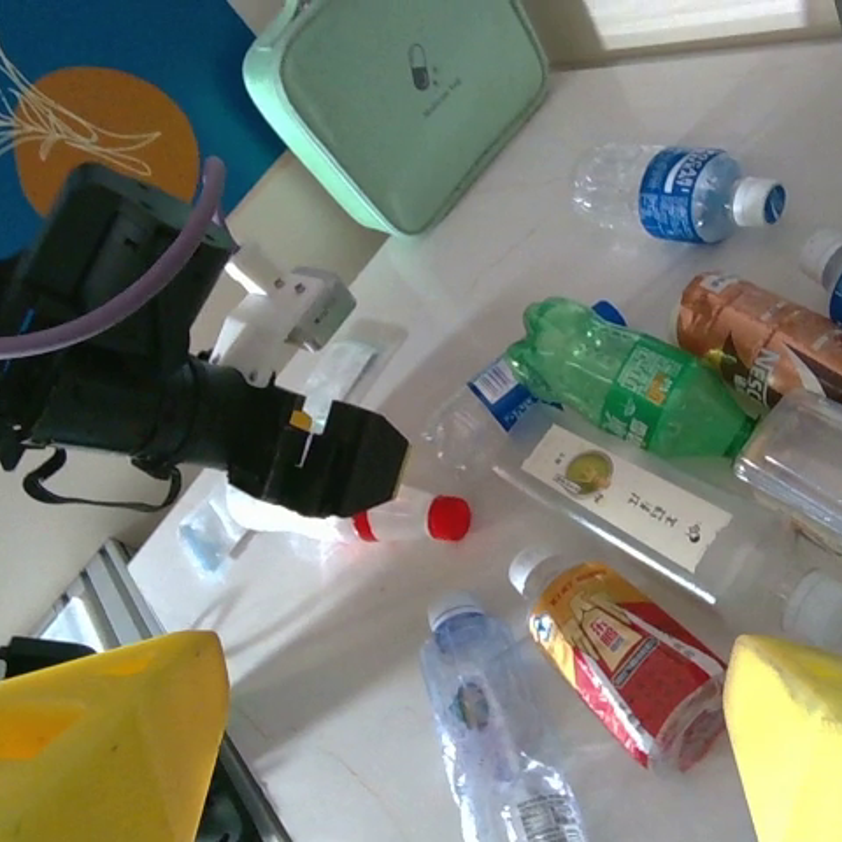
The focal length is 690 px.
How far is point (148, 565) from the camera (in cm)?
67.0
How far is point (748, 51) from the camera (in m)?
0.60
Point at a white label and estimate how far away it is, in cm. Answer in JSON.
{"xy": [677, 525], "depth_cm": 32.9}
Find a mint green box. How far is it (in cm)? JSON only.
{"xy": [393, 95], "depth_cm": 64.2}
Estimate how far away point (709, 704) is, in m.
0.30
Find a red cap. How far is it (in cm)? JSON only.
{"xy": [448, 516], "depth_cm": 45.9}
